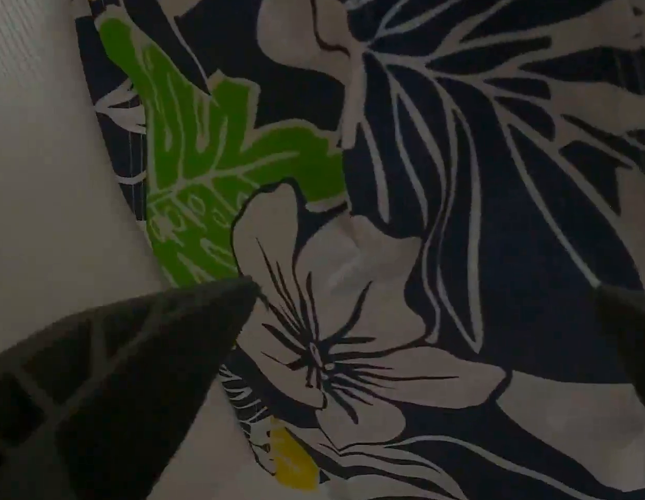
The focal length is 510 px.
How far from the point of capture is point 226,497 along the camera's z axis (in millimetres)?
396

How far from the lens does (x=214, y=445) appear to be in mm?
383

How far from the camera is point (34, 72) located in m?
0.283

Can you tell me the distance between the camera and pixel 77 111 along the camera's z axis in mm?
298

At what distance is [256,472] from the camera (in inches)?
15.88

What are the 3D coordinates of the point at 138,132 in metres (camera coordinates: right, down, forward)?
(-0.092, -0.056, 0.254)

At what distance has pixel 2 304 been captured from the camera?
30.2 cm

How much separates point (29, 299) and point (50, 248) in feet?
0.105

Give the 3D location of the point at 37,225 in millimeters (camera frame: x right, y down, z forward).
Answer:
(-164, -11, 302)

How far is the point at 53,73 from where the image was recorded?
0.945 ft

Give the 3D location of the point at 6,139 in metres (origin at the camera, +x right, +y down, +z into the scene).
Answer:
(-0.179, -0.057, 0.285)

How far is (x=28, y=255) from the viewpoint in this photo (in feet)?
0.996

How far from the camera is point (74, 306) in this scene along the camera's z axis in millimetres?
321
